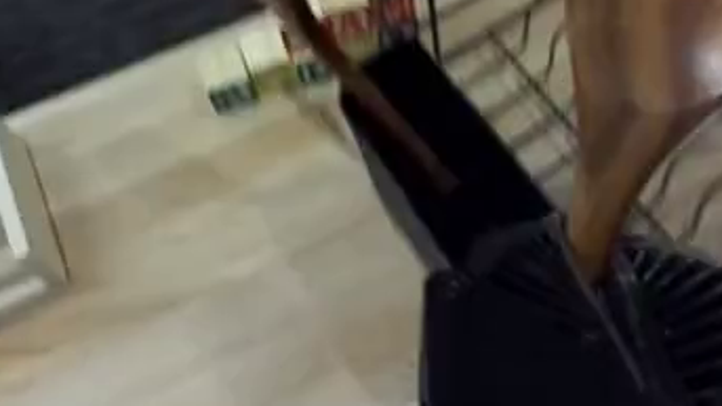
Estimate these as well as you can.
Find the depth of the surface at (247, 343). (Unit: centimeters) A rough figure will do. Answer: approx. 46 cm
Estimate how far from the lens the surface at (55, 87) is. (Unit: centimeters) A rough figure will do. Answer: approx. 164 cm
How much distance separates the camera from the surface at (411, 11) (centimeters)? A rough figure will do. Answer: approx. 51 cm
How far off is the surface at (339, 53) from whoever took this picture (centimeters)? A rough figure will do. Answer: approx. 35 cm
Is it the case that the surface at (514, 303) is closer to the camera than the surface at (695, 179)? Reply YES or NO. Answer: YES
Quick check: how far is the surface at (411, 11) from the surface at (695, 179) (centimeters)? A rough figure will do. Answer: approx. 21 cm
